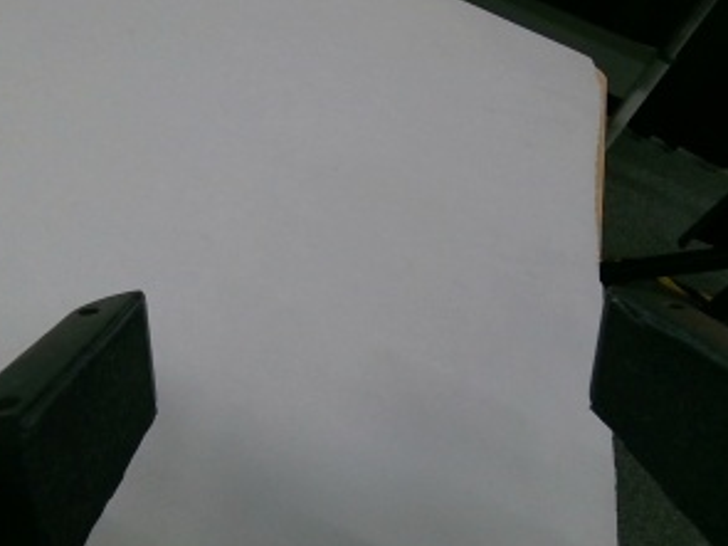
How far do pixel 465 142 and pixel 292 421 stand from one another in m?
0.187

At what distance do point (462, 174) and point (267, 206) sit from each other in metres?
0.105

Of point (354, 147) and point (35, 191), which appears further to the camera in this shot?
point (354, 147)

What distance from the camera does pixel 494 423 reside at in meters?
0.169

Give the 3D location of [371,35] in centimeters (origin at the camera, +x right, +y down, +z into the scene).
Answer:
(0.4, -14.5, 32.9)

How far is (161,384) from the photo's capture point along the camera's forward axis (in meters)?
0.138

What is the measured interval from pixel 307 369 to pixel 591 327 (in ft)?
0.398

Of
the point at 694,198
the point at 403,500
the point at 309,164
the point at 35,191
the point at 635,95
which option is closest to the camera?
the point at 403,500

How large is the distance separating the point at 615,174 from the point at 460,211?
1.783 m

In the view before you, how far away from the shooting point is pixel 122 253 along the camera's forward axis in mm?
160

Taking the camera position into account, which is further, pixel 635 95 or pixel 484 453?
pixel 635 95

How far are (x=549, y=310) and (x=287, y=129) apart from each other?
0.132m

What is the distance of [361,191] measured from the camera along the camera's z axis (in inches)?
8.73

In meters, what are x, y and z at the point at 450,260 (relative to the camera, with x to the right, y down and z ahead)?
(0.033, -0.005, 0.213)

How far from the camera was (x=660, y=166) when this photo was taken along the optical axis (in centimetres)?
198.2

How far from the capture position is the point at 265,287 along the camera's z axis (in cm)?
17.1

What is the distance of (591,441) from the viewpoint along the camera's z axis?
0.585 ft

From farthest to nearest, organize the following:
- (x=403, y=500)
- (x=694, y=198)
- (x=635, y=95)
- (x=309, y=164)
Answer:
(x=694, y=198), (x=635, y=95), (x=309, y=164), (x=403, y=500)

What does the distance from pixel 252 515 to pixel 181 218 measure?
99 mm

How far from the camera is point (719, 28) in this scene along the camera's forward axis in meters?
1.838

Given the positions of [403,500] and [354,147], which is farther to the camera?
[354,147]

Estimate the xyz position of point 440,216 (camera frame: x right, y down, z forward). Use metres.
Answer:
(0.032, -0.024, 0.230)

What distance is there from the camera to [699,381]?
2.97 inches
